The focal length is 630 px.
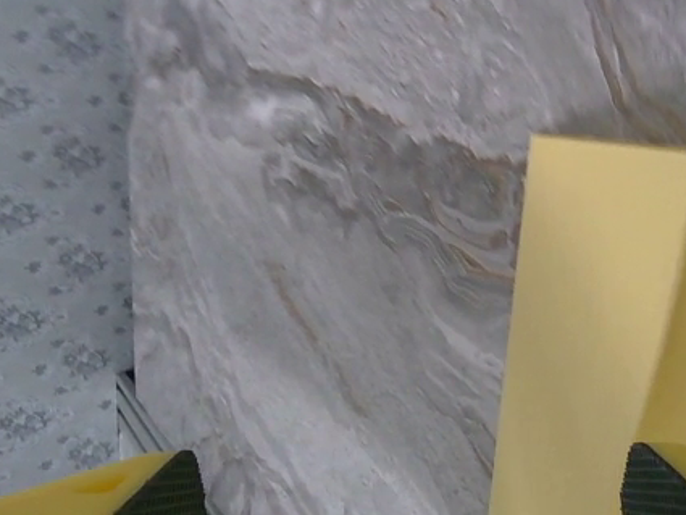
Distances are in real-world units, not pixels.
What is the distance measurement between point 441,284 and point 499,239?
0.129ft

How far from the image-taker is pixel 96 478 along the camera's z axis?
8.5 cm

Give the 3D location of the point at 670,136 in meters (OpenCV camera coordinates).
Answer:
(0.091, -0.034, 0.166)

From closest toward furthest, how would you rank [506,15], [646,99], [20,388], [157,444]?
1. [646,99]
2. [506,15]
3. [157,444]
4. [20,388]

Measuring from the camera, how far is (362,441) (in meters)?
0.32

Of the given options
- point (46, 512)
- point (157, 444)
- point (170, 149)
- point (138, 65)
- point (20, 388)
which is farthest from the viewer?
point (20, 388)

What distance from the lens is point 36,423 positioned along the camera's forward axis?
2.402ft

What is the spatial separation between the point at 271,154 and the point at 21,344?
468 millimetres

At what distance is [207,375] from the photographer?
50.6 centimetres

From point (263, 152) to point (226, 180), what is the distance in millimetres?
61

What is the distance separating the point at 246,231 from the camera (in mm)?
417

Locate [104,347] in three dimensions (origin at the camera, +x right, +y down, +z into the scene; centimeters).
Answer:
(-27.0, 10.2, 75.0)

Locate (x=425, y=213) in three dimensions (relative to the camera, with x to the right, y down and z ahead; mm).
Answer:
(35, -18, 261)

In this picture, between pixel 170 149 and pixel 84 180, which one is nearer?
pixel 170 149

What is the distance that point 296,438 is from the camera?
0.38 meters

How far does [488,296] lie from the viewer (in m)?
0.23

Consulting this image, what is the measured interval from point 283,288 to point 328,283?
0.05m

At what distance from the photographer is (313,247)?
0.34m

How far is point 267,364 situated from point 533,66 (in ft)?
0.88

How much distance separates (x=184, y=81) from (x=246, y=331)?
7.81 inches

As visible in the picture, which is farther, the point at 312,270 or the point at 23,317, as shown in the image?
the point at 23,317

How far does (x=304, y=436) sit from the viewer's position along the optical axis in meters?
0.38

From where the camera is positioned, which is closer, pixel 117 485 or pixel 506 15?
pixel 117 485
